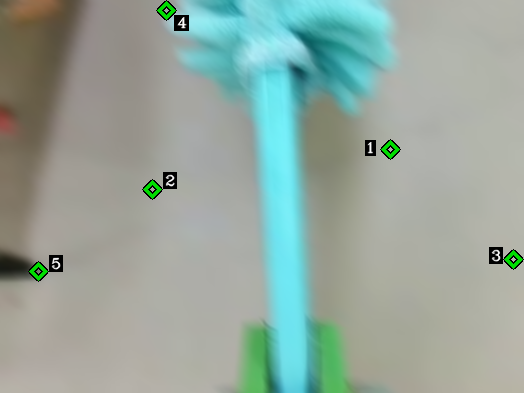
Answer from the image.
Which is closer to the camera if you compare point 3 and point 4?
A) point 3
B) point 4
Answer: A) point 3
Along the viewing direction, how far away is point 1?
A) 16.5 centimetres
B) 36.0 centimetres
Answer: B) 36.0 centimetres
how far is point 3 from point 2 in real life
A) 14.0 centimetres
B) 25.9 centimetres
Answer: B) 25.9 centimetres
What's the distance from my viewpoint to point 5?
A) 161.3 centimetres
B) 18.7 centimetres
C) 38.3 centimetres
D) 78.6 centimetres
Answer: C) 38.3 centimetres
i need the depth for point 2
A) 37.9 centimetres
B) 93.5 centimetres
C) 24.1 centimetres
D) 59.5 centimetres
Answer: A) 37.9 centimetres
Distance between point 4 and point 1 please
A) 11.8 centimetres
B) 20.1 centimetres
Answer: B) 20.1 centimetres
